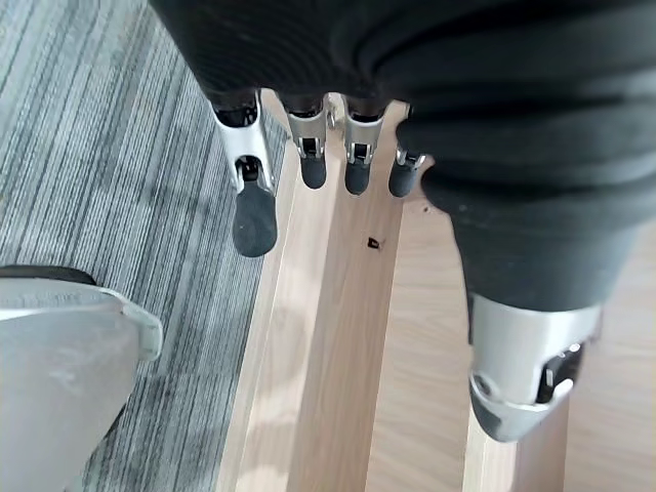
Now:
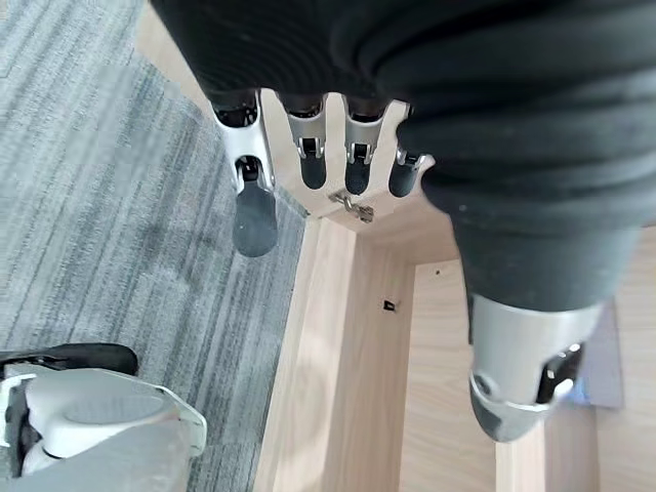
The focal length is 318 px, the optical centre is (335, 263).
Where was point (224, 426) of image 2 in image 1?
[199, 357]
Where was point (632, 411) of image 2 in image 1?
[612, 342]
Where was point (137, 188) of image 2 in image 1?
[84, 89]
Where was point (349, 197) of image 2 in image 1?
[332, 113]
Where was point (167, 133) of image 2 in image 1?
[117, 25]
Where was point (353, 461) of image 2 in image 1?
[331, 391]
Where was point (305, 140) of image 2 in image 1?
on the gripper
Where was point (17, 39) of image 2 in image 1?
out of view
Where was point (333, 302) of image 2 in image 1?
[314, 235]
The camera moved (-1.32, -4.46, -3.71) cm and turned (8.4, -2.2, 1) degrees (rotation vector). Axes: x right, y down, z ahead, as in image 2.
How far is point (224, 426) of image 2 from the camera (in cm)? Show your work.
Same point in image 1: (199, 357)
Lens distortion: small
Corrected for the turn = (199, 357) rotated by (-8.4, 2.2, -1) degrees = (208, 411)
Parallax in x = 208 - 224 = -16 px
Pixels from centre = 208 - 335 = -127 px
Depth = (focal length * move right - pixels from centre * move ahead) / parallax = (318 * (-1.32) - (-127) * (-3.71)) / (-16) = (-419.76 - 471.17) / (-16) = -890.93 / (-16) = 55.7 cm
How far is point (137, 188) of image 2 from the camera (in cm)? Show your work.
Same point in image 1: (84, 89)
Lens distortion: small
Corrected for the turn = (84, 89) rotated by (-8.4, 2.2, -1) degrees = (116, 153)
Parallax in y = 153 - 188 = -35 px
Pixels from centre = 153 - 263 = -110 px
Depth = (focal length * move down - pixels from centre * move ahead) / parallax = (318 * (-4.46) - (-110) * (-3.71)) / (-35) = (-1418.28 - 408.1) / (-35) = -1826.38 / (-35) = 52.2 cm
